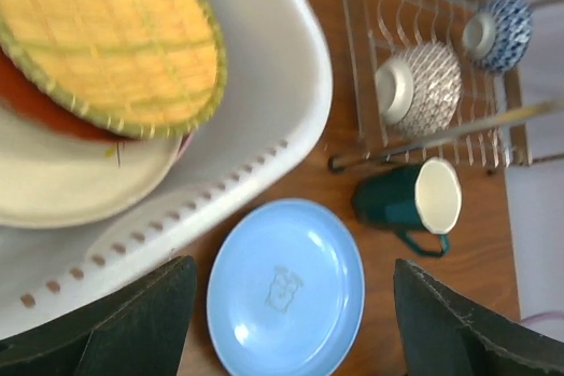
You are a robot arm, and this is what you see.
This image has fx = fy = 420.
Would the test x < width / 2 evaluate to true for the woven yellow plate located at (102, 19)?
yes
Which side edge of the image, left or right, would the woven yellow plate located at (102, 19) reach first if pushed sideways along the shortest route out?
left
